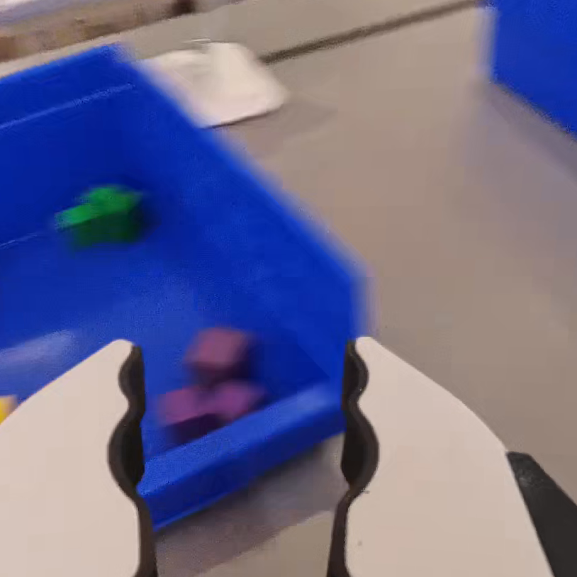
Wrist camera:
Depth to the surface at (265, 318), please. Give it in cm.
30.6 cm
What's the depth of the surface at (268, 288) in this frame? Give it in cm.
29.2 cm
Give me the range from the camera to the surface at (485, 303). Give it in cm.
34.5 cm
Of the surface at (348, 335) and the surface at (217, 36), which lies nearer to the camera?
the surface at (348, 335)
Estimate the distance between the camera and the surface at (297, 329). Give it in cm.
27.4 cm
